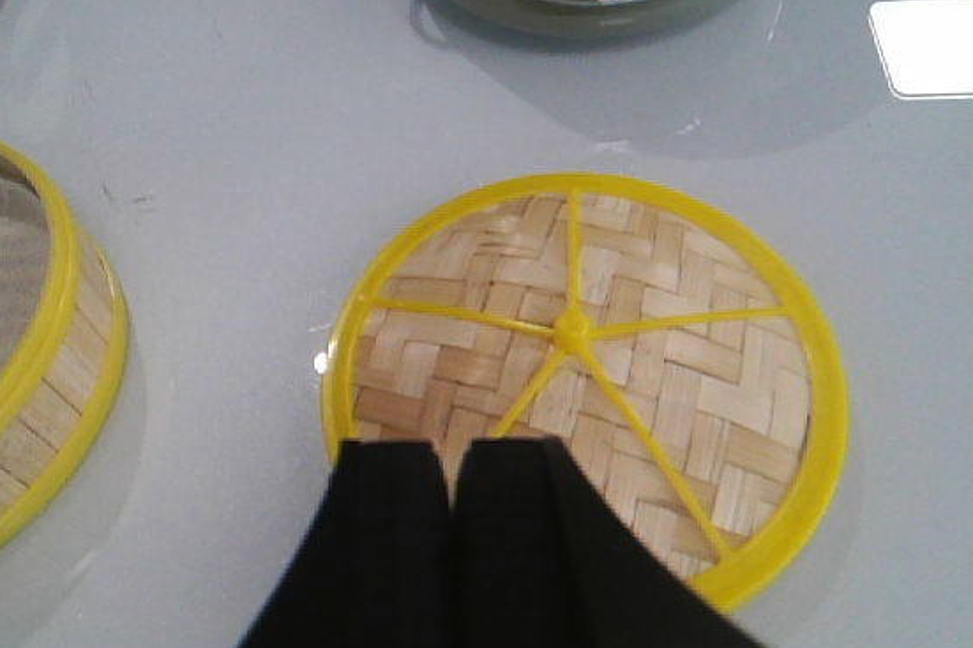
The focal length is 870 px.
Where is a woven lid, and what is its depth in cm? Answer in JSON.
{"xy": [603, 313], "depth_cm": 37.0}
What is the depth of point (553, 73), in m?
0.51
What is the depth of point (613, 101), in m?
0.49
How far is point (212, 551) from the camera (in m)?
0.37
